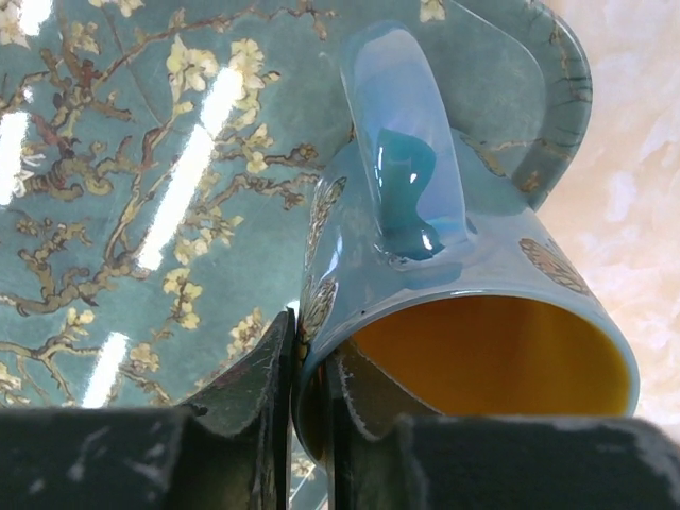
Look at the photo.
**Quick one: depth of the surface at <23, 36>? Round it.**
roughly 18 centimeters

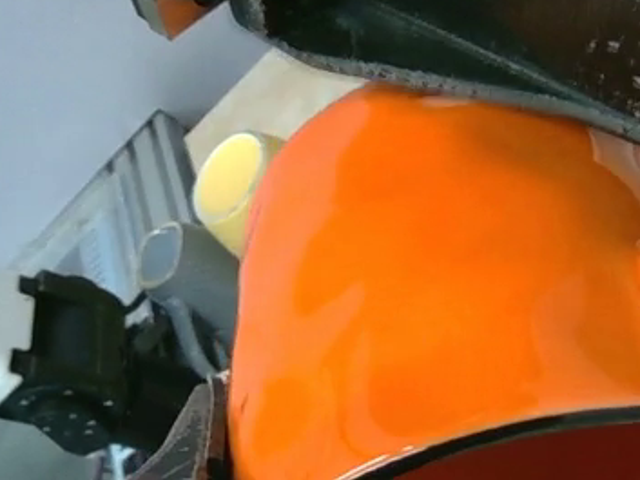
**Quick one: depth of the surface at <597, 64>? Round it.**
roughly 11 centimeters

